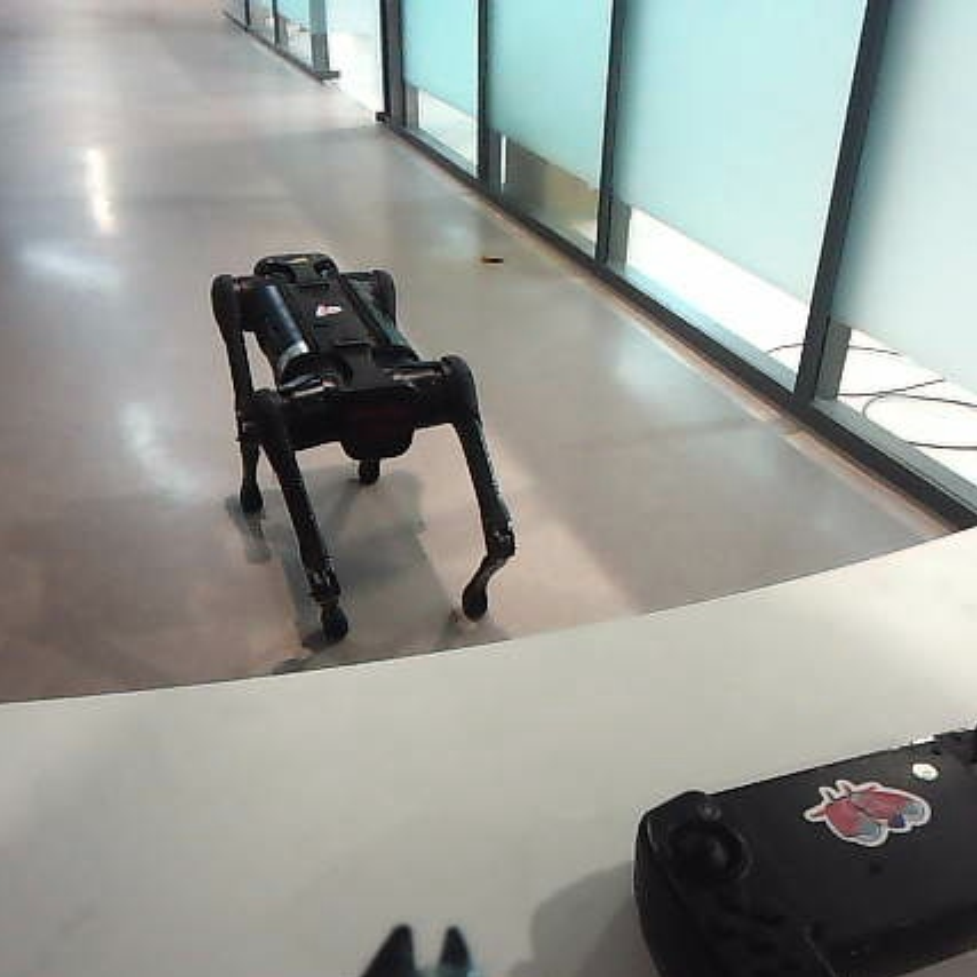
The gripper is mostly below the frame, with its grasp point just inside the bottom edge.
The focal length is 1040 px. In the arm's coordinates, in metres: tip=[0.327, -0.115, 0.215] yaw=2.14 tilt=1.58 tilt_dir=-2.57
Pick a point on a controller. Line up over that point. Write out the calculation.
Controller: at (790, 886)
Going straight down, the gripper lands: below the image
Offset right in the image ~ 0.102 m
Offset up in the image ~ 0.219 m
Image right, in the arm's axes = (cos(yaw), sin(yaw)) = (cos(2.14), sin(2.14)) = (-0.539, 0.842)
Image up, in the arm's axes = (-sin(yaw), cos(yaw)) = (-0.842, -0.539)
Move = offset right * image right + offset up * image up = 0.102 * (-0.539, 0.842) + 0.219 * (-0.842, -0.539) = (-0.239, -0.032) m
Goal = tip + move = (0.327, -0.115) + (-0.239, -0.032) = (0.088, -0.147) m
Distance to move = sqrt((-0.239)**2 + (-0.032)**2) = 0.241 m
Lined up before the move (within 0.02 m)? 0.241 >= 0.02, so no
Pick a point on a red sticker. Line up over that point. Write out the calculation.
Red sticker: at (861, 813)
Going straight down, the gripper lands: below the image
Offset right in the image ~ 0.141 m
Offset up in the image ~ 0.263 m
Image right, in the arm's axes = (cos(yaw), sin(yaw)) = (cos(2.14), sin(2.14)) = (-0.539, 0.842)
Image up, in the arm's axes = (-sin(yaw), cos(yaw)) = (-0.842, -0.539)
Move = offset right * image right + offset up * image up = 0.141 * (-0.539, 0.842) + 0.263 * (-0.842, -0.539) = (-0.297, -0.023) m
Goal = tip + move = (0.327, -0.115) + (-0.297, -0.023) = (0.030, -0.138) m
Distance to move = sqrt((-0.297)**2 + (-0.023)**2) = 0.298 m
Lined up before the move (within 0.02 m)? 0.298 >= 0.02, so no
